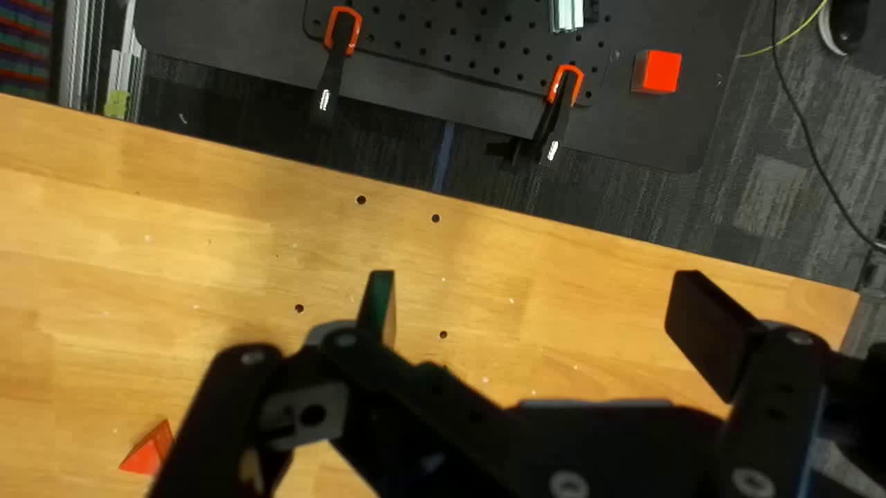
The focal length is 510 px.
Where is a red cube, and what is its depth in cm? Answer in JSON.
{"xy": [657, 70], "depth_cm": 54.6}
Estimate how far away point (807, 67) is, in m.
1.40
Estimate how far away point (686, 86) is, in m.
0.57
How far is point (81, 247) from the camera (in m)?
0.51
